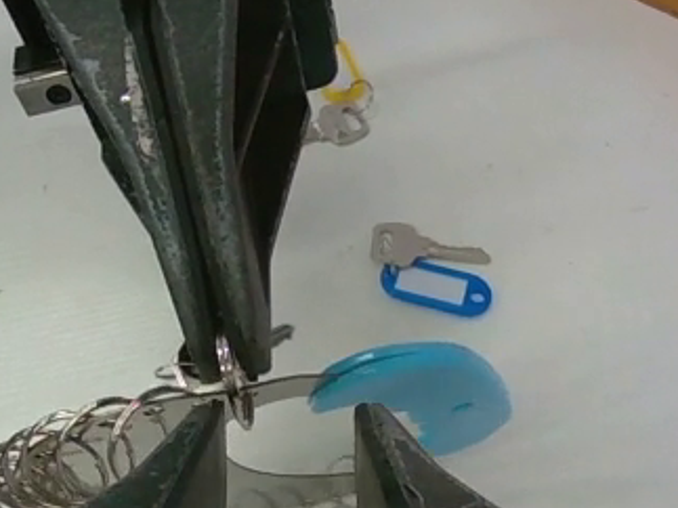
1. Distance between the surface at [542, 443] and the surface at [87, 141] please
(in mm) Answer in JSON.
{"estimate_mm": 257}
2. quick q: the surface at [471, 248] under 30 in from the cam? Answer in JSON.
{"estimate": true}
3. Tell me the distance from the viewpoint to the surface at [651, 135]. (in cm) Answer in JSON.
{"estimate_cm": 40.6}
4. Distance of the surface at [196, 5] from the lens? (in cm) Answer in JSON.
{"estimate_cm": 14.2}
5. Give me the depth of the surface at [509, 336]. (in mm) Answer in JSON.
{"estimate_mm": 348}
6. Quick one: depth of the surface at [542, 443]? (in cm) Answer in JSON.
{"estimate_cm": 32.3}
